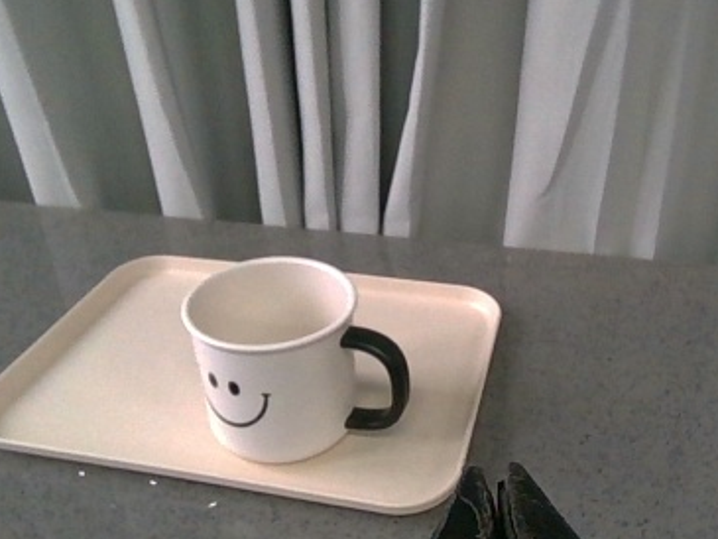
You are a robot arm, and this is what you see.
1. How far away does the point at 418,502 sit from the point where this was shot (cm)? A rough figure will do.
41cm
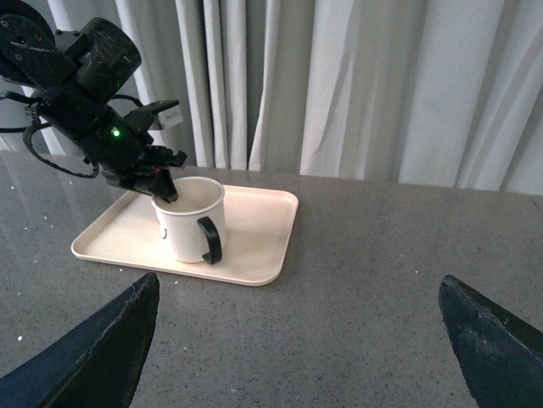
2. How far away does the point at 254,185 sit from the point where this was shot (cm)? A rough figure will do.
65cm
